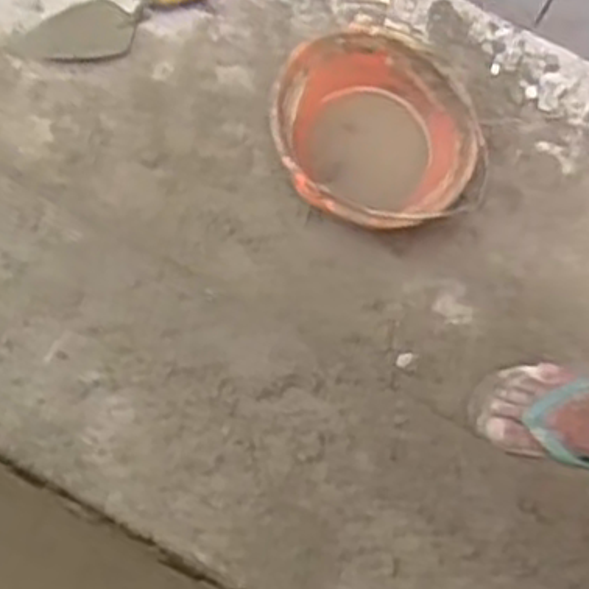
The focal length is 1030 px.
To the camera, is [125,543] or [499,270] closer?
[125,543]

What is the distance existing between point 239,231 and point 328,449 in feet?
0.99

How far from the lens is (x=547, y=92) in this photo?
1.36 m

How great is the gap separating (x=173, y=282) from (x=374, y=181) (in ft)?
0.99

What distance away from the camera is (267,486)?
128.8cm

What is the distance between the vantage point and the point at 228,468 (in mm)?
1293

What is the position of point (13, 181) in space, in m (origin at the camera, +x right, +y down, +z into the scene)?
(-0.378, -0.152, 1.382)

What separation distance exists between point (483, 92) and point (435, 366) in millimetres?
368

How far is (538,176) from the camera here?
4.454 ft

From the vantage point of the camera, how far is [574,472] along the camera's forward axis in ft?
4.25

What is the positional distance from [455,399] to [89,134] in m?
0.60

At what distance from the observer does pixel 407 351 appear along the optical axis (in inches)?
52.76

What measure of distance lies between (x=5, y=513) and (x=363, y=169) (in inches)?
25.14

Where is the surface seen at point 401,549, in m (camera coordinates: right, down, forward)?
(0.129, 0.308, 1.281)

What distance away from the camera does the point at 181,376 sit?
1.32m

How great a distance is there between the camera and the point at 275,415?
130.9 centimetres

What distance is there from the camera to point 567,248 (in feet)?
4.45

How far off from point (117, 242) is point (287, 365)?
275 millimetres

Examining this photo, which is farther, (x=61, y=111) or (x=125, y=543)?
(x=61, y=111)

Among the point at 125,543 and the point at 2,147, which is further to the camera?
the point at 2,147

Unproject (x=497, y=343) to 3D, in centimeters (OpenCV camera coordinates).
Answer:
(26.4, 6.3, 135.0)
